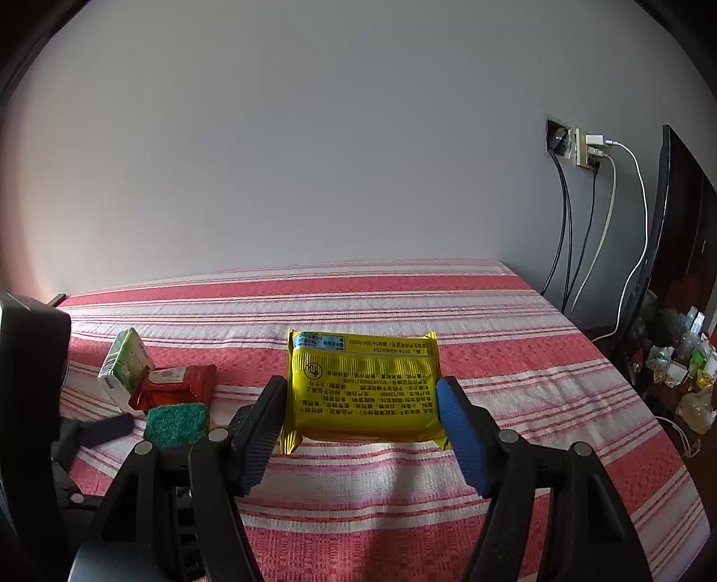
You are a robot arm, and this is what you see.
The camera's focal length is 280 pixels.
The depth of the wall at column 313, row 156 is 36.7cm.
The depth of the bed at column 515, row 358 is 23.2cm.
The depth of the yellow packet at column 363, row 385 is 10.5cm.
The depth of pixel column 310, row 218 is 41.5cm.
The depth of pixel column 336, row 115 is 34.0cm.
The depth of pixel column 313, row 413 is 9.7cm.
